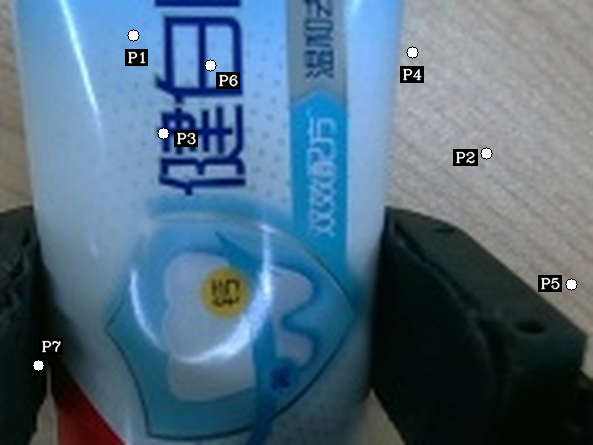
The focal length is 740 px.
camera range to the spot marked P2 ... 117mm.
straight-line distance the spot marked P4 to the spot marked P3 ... 44mm.
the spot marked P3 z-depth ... 85mm.
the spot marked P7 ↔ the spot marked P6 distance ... 40mm.
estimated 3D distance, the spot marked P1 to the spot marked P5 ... 80mm.
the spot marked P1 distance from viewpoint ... 84mm.
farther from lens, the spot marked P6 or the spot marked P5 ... The spot marked P5.
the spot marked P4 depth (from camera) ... 112mm.
